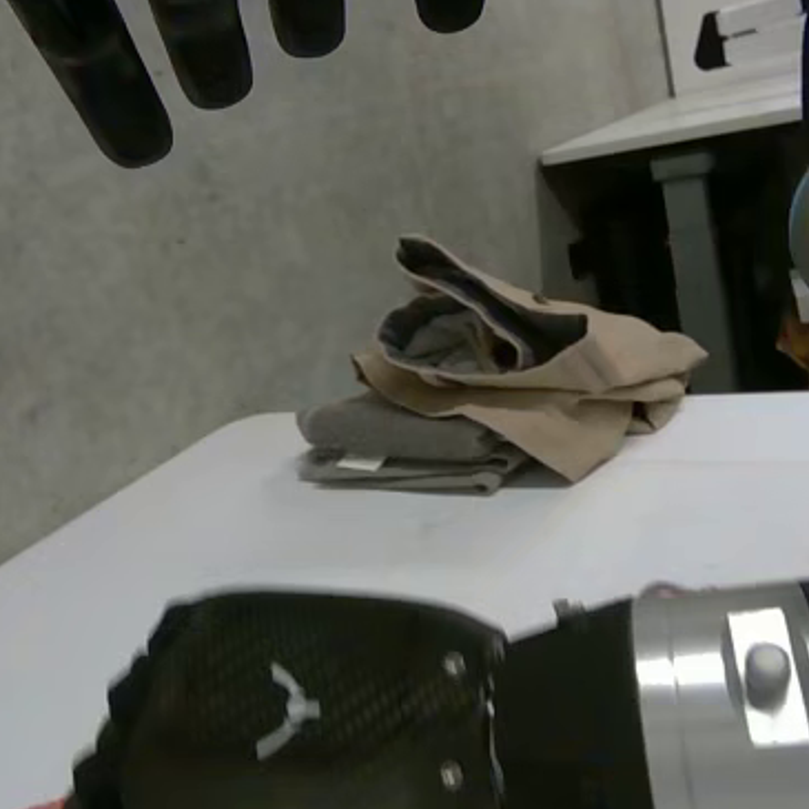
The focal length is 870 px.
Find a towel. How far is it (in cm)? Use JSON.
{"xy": [564, 377], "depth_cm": 61.9}
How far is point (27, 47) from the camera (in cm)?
79.0
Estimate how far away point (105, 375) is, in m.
0.847
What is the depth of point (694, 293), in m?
1.545
